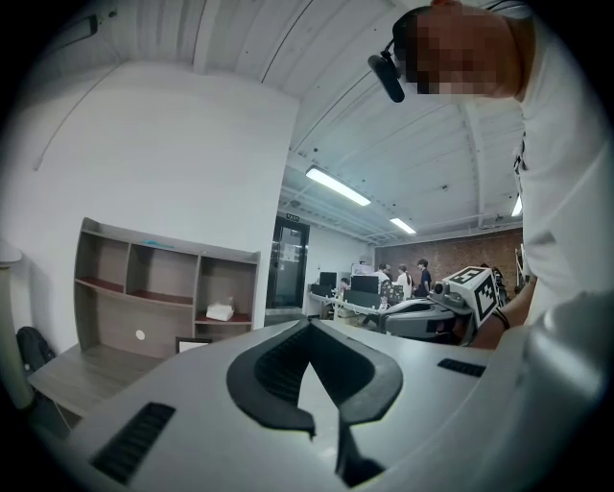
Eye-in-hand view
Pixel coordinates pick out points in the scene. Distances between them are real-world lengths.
spatial distance the spot at pixel x=397, y=134 to the spot at pixel x=351, y=248: 3.8 m
true distance the spot at pixel x=225, y=267 to the spot at pixel x=307, y=239: 3.4 m
the spot at pixel x=352, y=297 camera distance: 2.4 m
the spot at pixel x=307, y=239 depth estimate: 4.0 m
depth reading for the spot at pixel x=351, y=248: 4.8 m
depth at the spot at pixel x=297, y=267: 3.9 m
the spot at pixel x=225, y=267 depth (from camera): 0.7 m
3D distance between the spot at pixel x=374, y=128 and the spot at pixel x=297, y=267: 3.4 m
